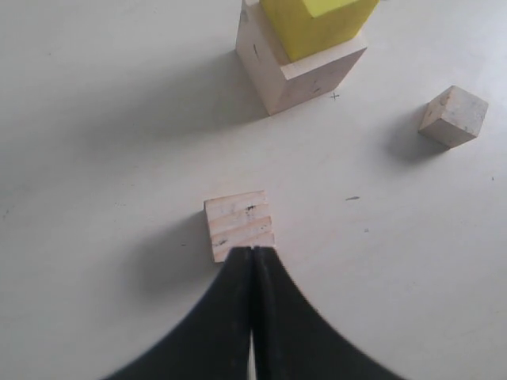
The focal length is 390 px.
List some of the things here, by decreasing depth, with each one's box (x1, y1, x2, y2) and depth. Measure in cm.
1. small wooden cube: [419, 86, 488, 148]; 36.3 cm
2. large wooden block: [236, 0, 367, 115]; 32.1 cm
3. small wooden cube: [204, 191, 275, 262]; 30.5 cm
4. yellow block: [261, 0, 379, 62]; 27.1 cm

